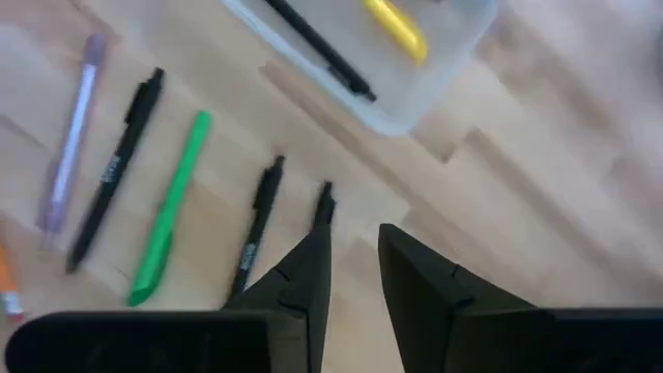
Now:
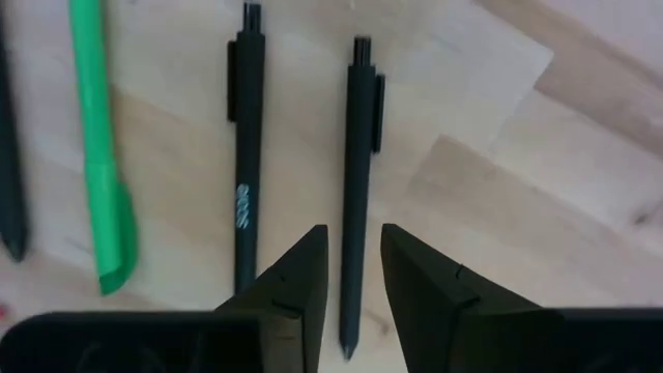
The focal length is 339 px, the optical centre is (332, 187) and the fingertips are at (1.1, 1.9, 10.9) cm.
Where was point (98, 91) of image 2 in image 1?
[186, 178]
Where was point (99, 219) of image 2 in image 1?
[153, 251]
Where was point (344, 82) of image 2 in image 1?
[316, 200]
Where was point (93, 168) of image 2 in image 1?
[165, 216]
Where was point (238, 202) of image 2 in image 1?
[245, 254]
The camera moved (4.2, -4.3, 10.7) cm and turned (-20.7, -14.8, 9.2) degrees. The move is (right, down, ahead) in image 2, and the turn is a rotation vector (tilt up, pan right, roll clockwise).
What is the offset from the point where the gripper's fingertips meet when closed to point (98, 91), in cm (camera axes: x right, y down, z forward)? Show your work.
In image 1: (186, 178)
Lens distortion: small
Corrected for the turn = (186, 178) rotated by (20.7, 14.8, -9.2) degrees = (266, 71)
Shift in x = 266 − 98 = 168 px
Pixels from centre = 266 − 332 = -66 px
Depth = (focal length × move right − pixels from centre × move ahead) ÷ shift = (339 × 4.2 − (-66) × 10.7) ÷ 168 = (1423.8 − (-706.2)) ÷ 168 = 2130 ÷ 168 = 12.7 cm
Right of the camera = (x − centre x) × depth ÷ focal length = (98 − 332) × 12.7 ÷ 339 = -8.8 cm
Down from the camera = (y − centre y) × depth ÷ focal length = (91 − 187) × 12.7 ÷ 339 = -3.6 cm
From the fingertips = (right, down, depth) − fingertips = (-8.8, -3.6, 12.7) − (1.1, 1.9, 10.9) = (-9.9, -5.5, 1.8) cm
Between the fingers? no
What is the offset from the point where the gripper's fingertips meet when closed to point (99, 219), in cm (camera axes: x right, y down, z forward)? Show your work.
In image 1: (153, 251)
Lens distortion: small
Corrected for the turn = (153, 251) rotated by (20.7, 14.8, -9.2) degrees = (257, 145)
Shift in x = 257 − 99 = 158 px
Pixels from centre = 257 − 332 = -75 px
Depth = (focal length × move right − pixels from centre × move ahead) ÷ shift = (339 × 4.2 − (-75) × 10.7) ÷ 158 = (1423.8 − (-802.5)) ÷ 158 = 2226.3 ÷ 158 = 14.1 cm
Right of the camera = (x − centre x) × depth ÷ focal length = (99 − 332) × 14.1 ÷ 339 = -9.7 cm
Down from the camera = (y − centre y) × depth ÷ focal length = (219 − 187) × 14.1 ÷ 339 = 1.3 cm
From the fingertips = (right, down, depth) − fingertips = (-9.7, 1.3, 14.1) − (1.1, 1.9, 10.9) = (-10.8, -0.6, 3.2) cm
Between the fingers? no
